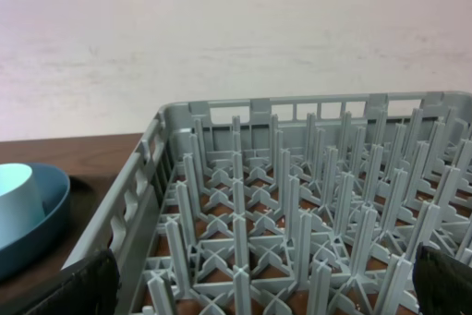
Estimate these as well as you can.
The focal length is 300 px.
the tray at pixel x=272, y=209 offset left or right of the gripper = right by 13 mm
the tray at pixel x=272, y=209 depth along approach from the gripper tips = 239 mm
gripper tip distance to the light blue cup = 295 mm
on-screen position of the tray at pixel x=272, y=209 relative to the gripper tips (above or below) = above
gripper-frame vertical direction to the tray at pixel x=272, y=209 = down
